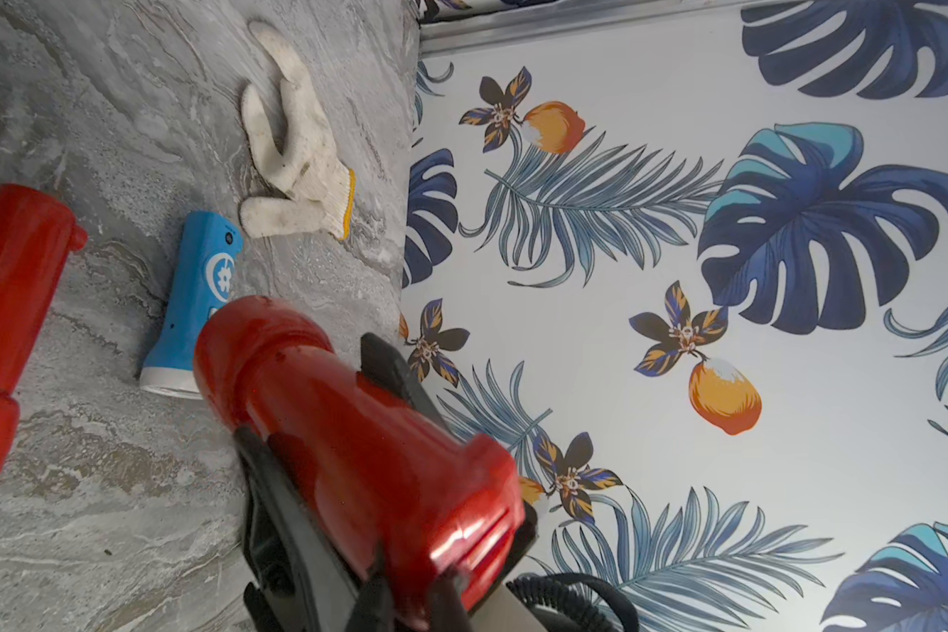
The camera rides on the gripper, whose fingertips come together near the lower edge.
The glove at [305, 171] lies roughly 38 cm from the fingertips.
